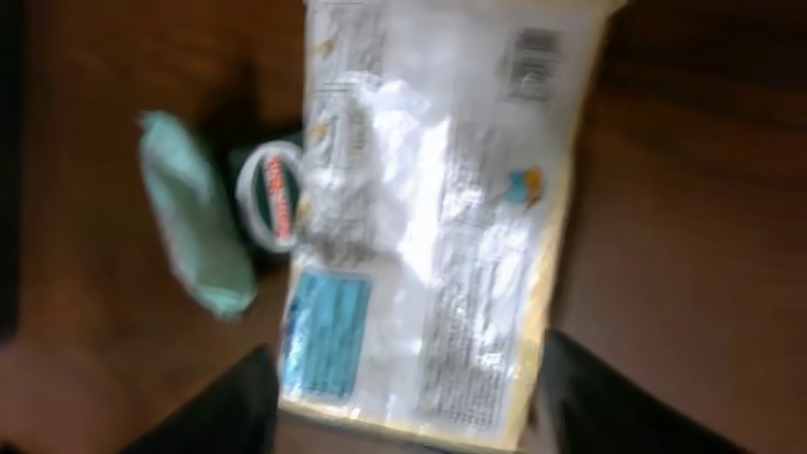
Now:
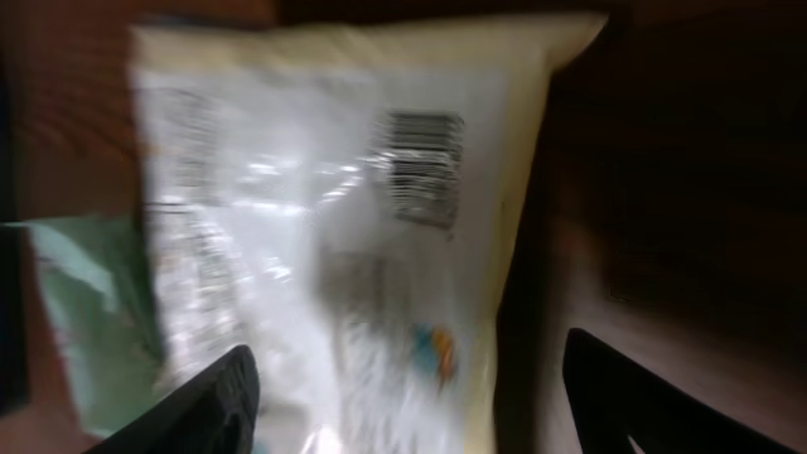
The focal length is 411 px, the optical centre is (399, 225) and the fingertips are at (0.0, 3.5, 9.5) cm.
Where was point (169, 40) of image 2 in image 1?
out of view
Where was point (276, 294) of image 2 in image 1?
[407, 152]
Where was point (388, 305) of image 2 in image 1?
[492, 159]
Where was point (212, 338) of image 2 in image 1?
[347, 191]
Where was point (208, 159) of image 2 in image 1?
[376, 53]
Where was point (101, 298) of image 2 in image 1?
[197, 191]
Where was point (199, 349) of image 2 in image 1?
[335, 200]
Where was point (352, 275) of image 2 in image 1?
[470, 137]
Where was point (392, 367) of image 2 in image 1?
[488, 204]
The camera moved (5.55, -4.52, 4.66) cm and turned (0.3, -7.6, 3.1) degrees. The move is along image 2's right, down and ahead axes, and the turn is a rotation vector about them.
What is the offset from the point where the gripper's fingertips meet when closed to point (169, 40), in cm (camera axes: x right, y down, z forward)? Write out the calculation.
Match in image 1: out of view, so can't triangulate
Depth by eye ≈ 11.2 cm
Right of the camera = (x − centre x) × depth ÷ focal length = (169 − 399) × 11.2 ÷ 411 = -6.3 cm
Down from the camera = (y − centre y) × depth ÷ focal length = (40 − 225) × 11.2 ÷ 411 = -5.0 cm
From the fingertips = (right, down, depth) − fingertips = (-6.3, -5.0, 11.2) − (0.0, 3.5, 9.5) = (-6.3, -8.5, 1.7) cm
If I closed now, would that point be between the fingertips? no
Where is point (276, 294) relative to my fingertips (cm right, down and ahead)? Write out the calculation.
Match in image 1: (407, 152)
Lens distortion: small
With the camera's turn undone = (407, 152) rotated by (-0.3, 7.6, -3.1) degrees = (458, 152)
Shift in x = 458 − 276 = 182 px
Pixels from centre = 458 − 399 = 59 px
Depth = (focal length × move right − pixels from centre × move ahead) ÷ shift = (411 × 5.55 − 59 × 4.66) ÷ 182 = (2281.05 − 274.94) ÷ 182 = 2006.11 ÷ 182 = 11.0 cm
Right of the camera = (x − centre x) × depth ÷ focal length = (276 − 399) × 11.0 ÷ 411 = -3.3 cm
Down from the camera = (y − centre y) × depth ÷ focal length = (294 − 225) × 11.0 ÷ 411 = 1.8 cm
From the fingertips = (right, down, depth) − fingertips = (-3.3, 1.8, 11.0) − (0.0, 3.5, 9.5) = (-3.3, -1.7, 1.5) cm
If I closed now, would that point be between the fingertips? no
